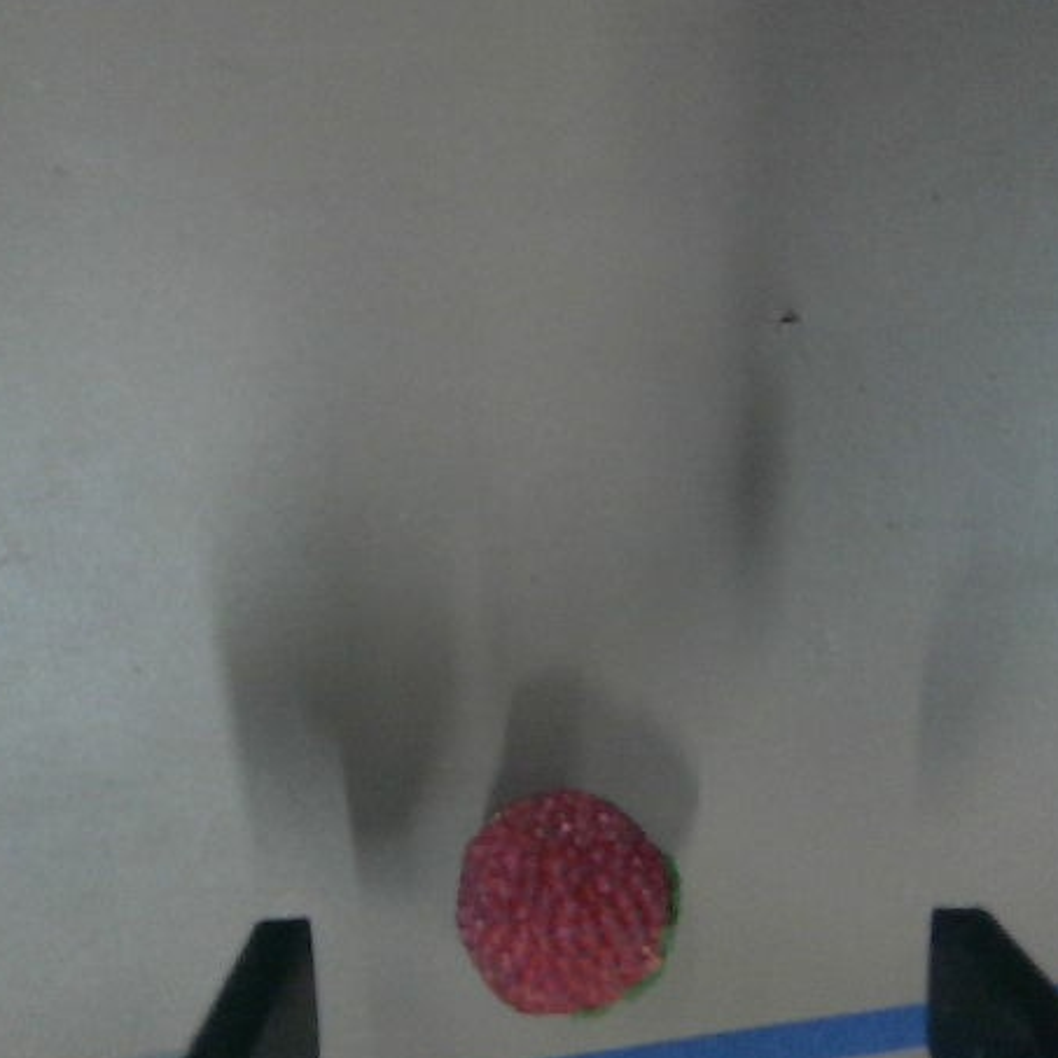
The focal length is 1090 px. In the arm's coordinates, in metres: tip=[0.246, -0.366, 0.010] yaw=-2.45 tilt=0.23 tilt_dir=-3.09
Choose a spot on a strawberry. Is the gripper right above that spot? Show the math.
Strawberry: at (568, 888)
Spot straight below the gripper: (615, 944)
Gap right in the image ≈ -0.007 m
Gap up in the image ≈ 0.009 m
Image right, in the arm's axes = (cos(yaw), sin(yaw)) = (cos(-2.45), sin(-2.45)) = (-0.770, -0.638)
Image up, in the arm's axes = (-sin(yaw), cos(yaw)) = (0.638, -0.770)
Move = gap right × image right + gap up × image up = -0.007 × (-0.770, -0.638) + 0.009 × (0.638, -0.770) = (0.011, -0.002) m
Target = tip + move = (0.246, -0.366) + (0.011, -0.002) = (0.257, -0.368) m
Distance to move = √(0.011² + (-0.002)²) = 0.011 m
Lined up (within 0.02 m)? 0.011 < 0.02, so yes
